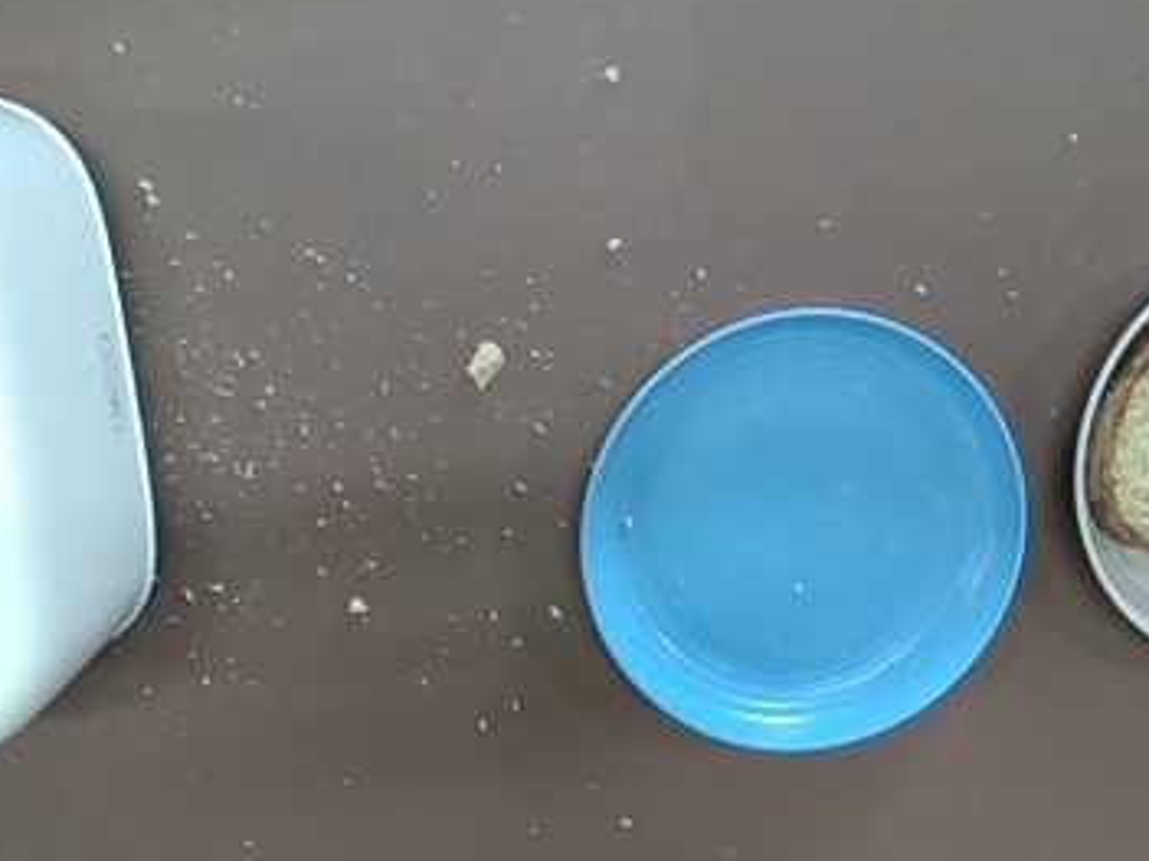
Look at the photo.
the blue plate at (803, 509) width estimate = 7.8 inches
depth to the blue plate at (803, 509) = 22.4 inches
